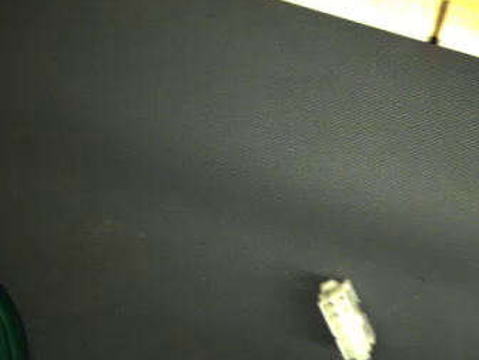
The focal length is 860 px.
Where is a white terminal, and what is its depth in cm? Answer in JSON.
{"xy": [340, 303], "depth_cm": 26.1}
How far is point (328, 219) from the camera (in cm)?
27.0
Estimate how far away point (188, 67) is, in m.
0.26
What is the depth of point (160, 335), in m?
0.28
